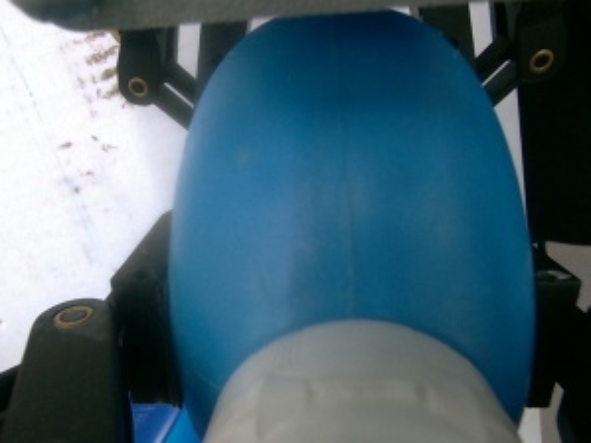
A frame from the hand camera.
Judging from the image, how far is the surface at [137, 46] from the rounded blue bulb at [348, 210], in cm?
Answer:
Just about 6.8 centimeters.
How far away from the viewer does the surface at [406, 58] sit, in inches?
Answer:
Looks like 2.8 inches.
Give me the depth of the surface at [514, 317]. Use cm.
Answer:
Estimated at 6.8 centimeters.
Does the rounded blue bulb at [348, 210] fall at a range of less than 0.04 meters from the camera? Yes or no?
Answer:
no
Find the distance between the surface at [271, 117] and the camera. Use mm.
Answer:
It's 70 millimeters away.
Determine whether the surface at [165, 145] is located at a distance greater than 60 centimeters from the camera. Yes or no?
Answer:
no
